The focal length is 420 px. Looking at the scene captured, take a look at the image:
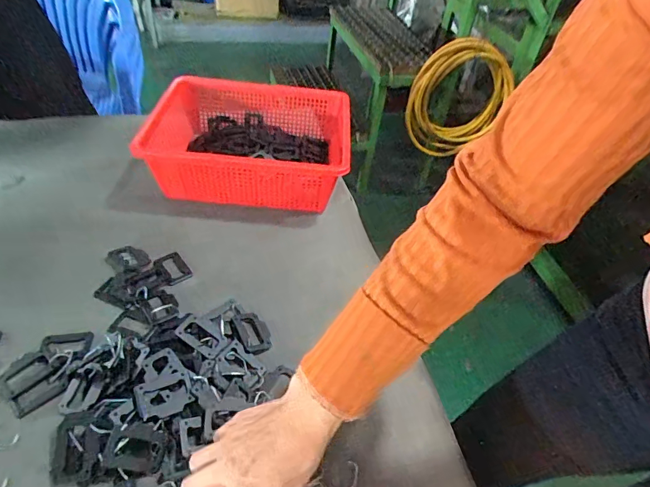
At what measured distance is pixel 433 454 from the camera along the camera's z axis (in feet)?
1.371

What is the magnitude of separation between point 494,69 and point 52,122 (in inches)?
50.70

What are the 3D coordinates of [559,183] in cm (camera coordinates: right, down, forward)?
(14.0, -3.6, 25.0)

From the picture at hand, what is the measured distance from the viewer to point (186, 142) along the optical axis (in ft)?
2.325

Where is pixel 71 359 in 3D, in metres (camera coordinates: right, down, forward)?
(-0.272, 0.124, 0.452)

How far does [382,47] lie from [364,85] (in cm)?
73.7

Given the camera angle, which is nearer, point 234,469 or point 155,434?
point 234,469

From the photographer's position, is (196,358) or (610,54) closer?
(610,54)

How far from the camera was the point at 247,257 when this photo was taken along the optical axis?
0.583 m

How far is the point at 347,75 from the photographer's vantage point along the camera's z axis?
87.81 inches

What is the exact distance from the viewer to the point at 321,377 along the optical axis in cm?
30.9

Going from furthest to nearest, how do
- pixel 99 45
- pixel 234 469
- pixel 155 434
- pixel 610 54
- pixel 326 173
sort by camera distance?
pixel 99 45 → pixel 326 173 → pixel 155 434 → pixel 234 469 → pixel 610 54

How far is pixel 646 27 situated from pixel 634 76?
0.021m

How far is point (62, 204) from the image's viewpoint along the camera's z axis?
648 mm

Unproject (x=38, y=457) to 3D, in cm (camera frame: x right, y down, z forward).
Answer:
(-26.3, 19.6, 38.6)

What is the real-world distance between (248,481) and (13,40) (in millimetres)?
901

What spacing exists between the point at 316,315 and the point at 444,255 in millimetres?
264

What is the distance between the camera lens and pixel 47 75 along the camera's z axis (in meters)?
0.845

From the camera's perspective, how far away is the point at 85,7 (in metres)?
1.054

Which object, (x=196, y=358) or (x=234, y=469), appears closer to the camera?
(x=234, y=469)

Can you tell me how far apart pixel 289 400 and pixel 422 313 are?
125 mm

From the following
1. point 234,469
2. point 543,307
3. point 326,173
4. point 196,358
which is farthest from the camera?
point 326,173

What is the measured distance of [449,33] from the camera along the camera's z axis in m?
2.128
